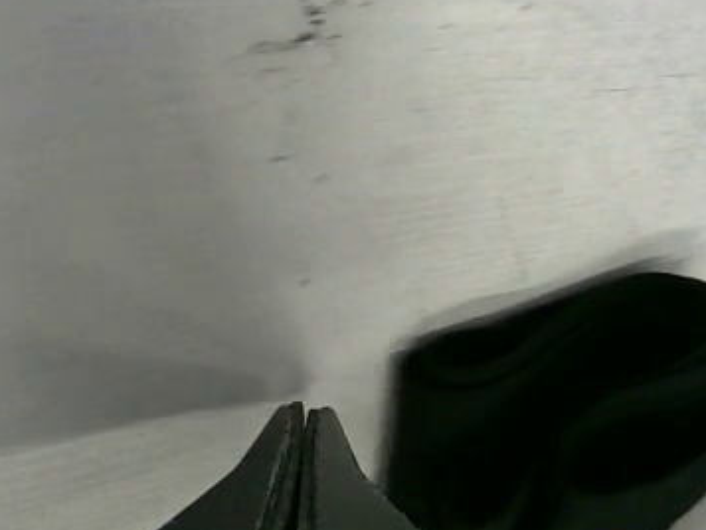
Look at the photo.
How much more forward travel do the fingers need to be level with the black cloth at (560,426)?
7 mm
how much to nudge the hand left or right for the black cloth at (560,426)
Right: 51 mm
